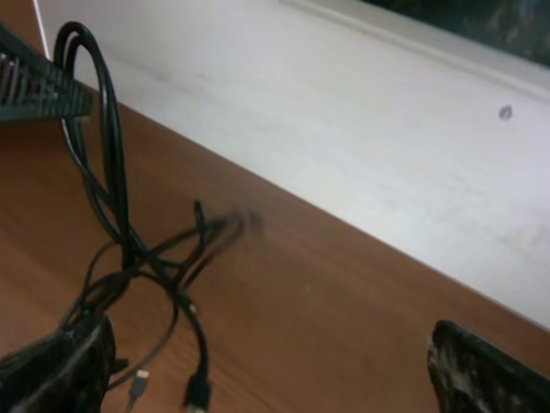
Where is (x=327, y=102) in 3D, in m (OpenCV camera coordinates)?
(0.094, -0.186, 0.666)

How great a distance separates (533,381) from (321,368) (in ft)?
1.766

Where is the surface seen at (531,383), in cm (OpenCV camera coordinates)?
(4.3, 3.0, 6.2)

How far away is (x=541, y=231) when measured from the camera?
1.968ft

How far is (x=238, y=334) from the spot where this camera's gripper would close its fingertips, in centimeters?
50.5

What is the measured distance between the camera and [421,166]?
64.3cm

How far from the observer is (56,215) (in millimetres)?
664

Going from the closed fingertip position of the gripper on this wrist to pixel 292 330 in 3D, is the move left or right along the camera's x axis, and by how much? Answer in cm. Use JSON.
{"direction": "right", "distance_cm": 2.8}

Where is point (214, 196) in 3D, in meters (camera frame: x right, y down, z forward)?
(-0.125, -0.020, 0.776)

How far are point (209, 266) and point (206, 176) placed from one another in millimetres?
242

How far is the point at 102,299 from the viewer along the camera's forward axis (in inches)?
21.71

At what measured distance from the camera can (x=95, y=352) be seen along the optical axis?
0.281 ft

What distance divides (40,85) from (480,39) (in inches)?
22.52

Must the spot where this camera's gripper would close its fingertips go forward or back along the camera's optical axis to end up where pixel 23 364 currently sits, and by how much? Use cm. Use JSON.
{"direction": "back", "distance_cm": 2.7}

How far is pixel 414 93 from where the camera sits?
1.916ft

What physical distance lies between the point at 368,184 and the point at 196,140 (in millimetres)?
419

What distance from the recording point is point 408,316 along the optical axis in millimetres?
654

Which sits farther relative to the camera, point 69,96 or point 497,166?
point 497,166

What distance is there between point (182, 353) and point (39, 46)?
0.906 metres

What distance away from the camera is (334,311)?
0.631 m

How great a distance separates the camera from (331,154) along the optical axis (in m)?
0.719

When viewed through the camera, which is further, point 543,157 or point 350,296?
point 350,296

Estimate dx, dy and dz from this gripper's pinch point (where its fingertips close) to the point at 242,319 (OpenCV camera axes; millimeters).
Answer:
(-51, 144, 494)

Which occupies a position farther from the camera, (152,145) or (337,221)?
(152,145)

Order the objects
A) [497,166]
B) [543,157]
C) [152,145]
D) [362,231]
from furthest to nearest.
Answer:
1. [152,145]
2. [362,231]
3. [497,166]
4. [543,157]

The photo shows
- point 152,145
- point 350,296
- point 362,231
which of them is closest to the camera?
point 350,296

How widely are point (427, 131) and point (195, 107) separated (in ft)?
1.618
